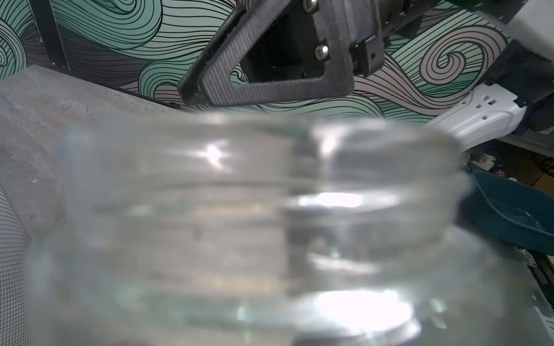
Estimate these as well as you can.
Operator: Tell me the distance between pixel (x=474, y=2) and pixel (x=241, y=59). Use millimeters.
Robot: 190
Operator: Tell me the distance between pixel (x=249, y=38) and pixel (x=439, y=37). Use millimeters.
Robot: 601
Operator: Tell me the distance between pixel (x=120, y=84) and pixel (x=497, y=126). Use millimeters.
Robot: 822
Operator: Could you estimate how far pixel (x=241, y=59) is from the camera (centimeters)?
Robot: 13.6
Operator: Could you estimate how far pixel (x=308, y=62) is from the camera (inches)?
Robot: 5.6
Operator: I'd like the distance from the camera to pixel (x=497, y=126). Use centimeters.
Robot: 37.3
